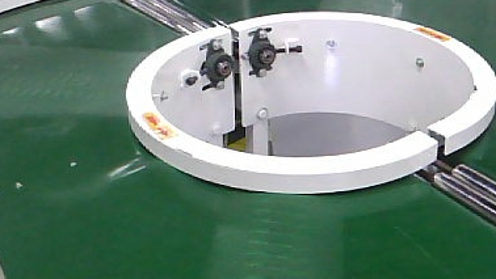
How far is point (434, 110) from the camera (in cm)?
129.9
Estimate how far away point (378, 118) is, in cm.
142.7
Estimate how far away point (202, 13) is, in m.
1.53
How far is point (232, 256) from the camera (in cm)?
76.6
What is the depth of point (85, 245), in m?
0.79
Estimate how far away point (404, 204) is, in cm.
85.8
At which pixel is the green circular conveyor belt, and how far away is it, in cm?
(137, 275), 74.0 cm
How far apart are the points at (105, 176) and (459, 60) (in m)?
0.67
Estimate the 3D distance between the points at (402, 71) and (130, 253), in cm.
75.1
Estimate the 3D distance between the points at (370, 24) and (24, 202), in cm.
77.5
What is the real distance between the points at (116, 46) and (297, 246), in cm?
71.9
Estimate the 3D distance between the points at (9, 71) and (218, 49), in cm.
39.5
